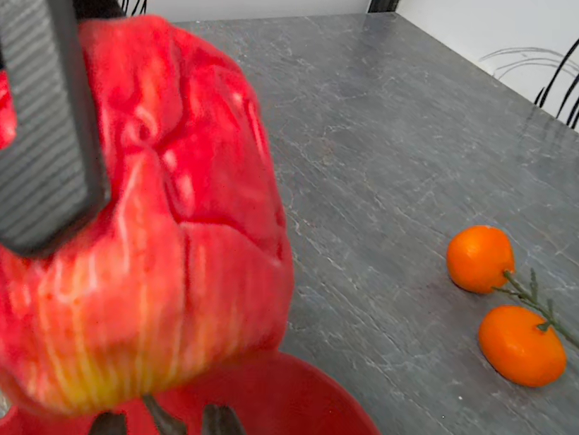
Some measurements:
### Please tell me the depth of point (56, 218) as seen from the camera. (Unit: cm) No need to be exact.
6 cm, roughly.

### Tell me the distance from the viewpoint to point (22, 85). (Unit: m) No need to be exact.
It's roughly 0.06 m from the lens.

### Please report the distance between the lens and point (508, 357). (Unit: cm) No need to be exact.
I'd say 33 cm.

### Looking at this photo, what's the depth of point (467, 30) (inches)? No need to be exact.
I'd say 29 in.

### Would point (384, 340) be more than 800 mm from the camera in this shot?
No

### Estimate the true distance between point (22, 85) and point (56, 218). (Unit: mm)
It's about 19 mm.

